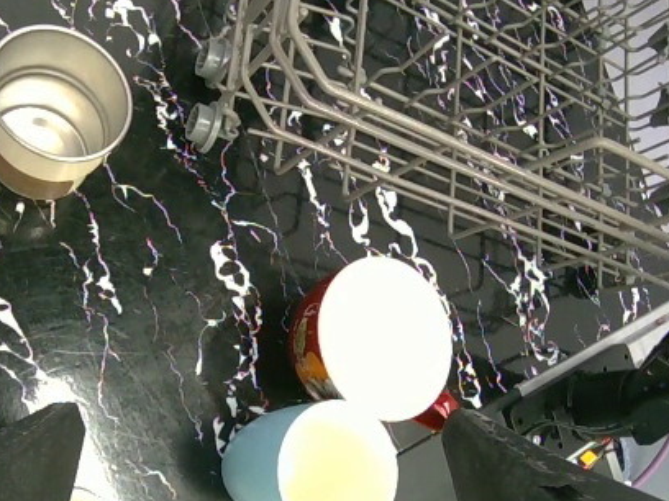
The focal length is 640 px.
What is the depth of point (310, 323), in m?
0.413
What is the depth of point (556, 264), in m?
0.647
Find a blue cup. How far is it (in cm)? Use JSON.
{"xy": [310, 469], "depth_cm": 38.4}
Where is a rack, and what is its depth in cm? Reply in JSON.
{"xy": [496, 84], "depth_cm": 64.4}
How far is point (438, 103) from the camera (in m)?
0.600
